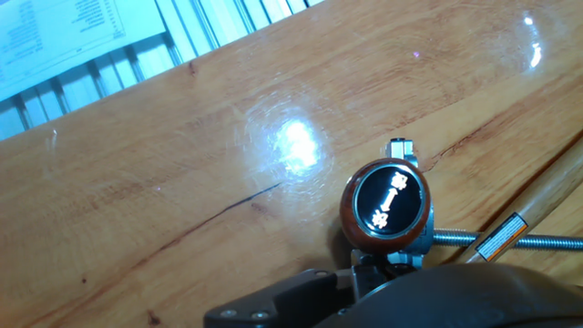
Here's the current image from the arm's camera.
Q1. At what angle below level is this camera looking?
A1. 86°.

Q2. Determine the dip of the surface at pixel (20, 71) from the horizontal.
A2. 7°.

